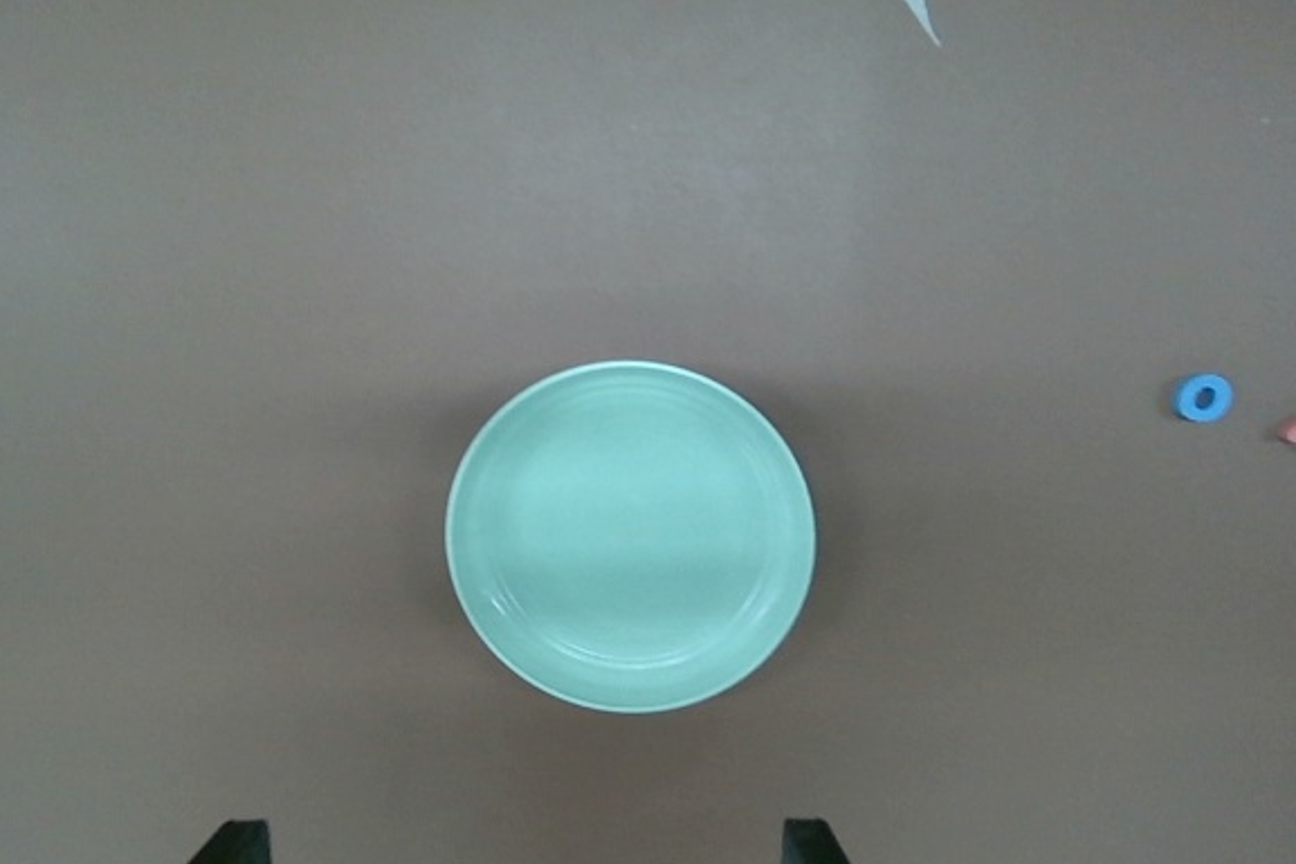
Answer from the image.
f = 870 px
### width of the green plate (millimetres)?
197 mm.

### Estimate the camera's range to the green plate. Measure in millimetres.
485 mm.

